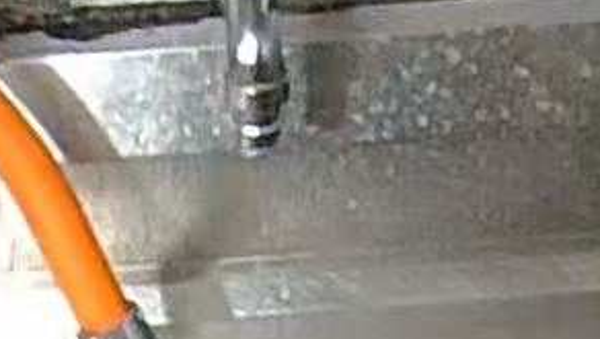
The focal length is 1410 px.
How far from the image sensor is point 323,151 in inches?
23.42

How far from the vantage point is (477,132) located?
1.966ft

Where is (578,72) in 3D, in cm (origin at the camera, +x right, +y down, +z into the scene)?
(11.5, -4.0, 59.0)

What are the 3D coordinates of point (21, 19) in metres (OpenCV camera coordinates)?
(-0.115, -0.062, 0.576)

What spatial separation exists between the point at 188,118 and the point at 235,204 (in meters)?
0.047

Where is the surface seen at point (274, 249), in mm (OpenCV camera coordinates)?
(-12, 36, 631)

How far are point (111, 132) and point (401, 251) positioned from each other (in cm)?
13.9

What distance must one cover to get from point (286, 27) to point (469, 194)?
0.111 metres

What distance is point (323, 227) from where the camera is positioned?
0.617 m

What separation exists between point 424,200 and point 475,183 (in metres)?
0.023

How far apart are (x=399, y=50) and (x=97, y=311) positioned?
166 mm

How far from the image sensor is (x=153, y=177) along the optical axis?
611mm

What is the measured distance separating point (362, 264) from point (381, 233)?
0.018m

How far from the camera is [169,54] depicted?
1.922 ft

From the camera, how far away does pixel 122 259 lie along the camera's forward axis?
62.7cm

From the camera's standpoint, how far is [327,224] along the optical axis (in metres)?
0.616

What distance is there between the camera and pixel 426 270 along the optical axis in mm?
634

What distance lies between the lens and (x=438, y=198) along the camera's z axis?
2.021 ft
